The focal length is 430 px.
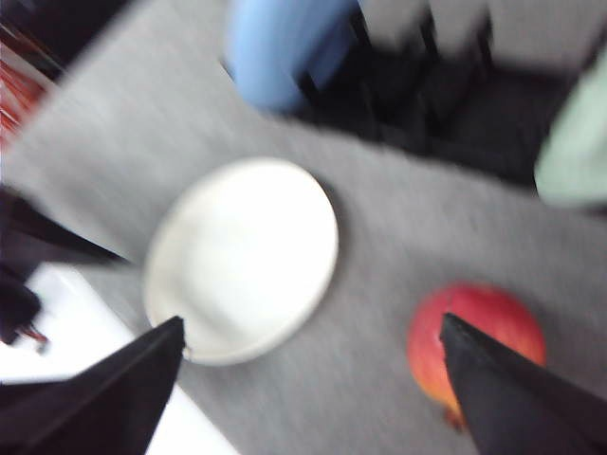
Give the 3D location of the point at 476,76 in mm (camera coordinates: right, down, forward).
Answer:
(151, -138, 395)

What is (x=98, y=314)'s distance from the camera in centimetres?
47.2

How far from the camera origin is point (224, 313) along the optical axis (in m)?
0.40

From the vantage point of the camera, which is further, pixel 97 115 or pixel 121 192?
pixel 97 115

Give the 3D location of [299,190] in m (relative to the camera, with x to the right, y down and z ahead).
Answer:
(-0.012, -0.036, 0.418)

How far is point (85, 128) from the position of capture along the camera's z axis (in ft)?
2.15

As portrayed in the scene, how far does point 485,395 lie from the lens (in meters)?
0.10

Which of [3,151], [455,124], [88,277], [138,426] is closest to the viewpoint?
[138,426]

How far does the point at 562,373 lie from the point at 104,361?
0.933ft

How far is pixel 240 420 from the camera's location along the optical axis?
35.2cm

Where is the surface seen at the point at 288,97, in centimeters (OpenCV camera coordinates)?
(-2.2, -12.7, 42.0)

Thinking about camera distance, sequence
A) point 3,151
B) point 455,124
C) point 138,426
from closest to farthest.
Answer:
point 138,426
point 455,124
point 3,151

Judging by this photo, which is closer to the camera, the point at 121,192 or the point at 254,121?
the point at 254,121

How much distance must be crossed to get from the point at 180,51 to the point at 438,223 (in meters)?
0.50

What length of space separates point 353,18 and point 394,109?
0.347 ft

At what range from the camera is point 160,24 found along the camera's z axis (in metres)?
0.72

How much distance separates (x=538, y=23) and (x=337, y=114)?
0.21 m

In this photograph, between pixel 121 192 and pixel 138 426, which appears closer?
pixel 138 426

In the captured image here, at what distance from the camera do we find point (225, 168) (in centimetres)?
49.4

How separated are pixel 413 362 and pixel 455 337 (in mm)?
167

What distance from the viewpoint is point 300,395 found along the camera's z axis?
0.34 meters

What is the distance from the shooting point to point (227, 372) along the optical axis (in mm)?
376

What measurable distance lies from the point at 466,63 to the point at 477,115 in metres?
0.05
